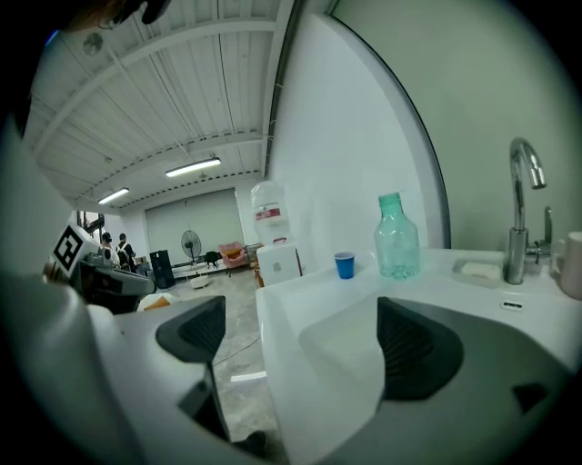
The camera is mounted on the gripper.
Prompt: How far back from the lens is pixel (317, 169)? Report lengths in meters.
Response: 0.969 meters.

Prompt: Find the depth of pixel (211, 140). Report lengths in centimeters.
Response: 213.4 centimeters.

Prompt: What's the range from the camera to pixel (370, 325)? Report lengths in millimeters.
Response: 193 millimeters.

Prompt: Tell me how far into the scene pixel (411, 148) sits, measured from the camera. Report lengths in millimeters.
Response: 319 millimeters.

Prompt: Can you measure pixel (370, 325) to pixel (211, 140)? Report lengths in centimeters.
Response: 323.1 centimeters.

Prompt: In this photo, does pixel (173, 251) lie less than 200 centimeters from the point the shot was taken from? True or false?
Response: False.

